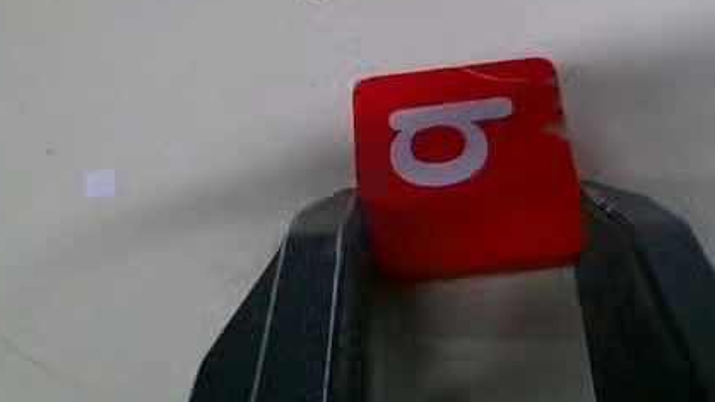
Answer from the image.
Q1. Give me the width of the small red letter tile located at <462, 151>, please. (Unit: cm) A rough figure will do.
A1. 3 cm

